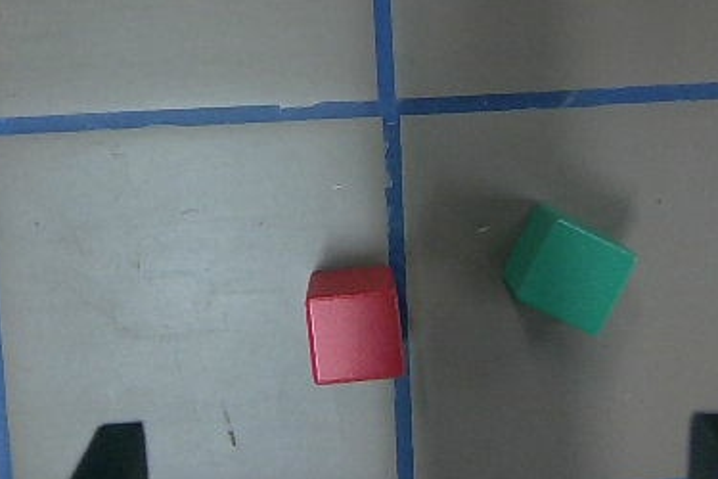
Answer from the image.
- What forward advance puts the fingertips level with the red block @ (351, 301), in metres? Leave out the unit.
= 0.301
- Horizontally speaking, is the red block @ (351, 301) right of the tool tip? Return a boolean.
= False
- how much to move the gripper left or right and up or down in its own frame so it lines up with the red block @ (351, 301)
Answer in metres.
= left: 0.010 / down: 0.074
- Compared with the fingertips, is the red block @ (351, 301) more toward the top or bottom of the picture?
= Top
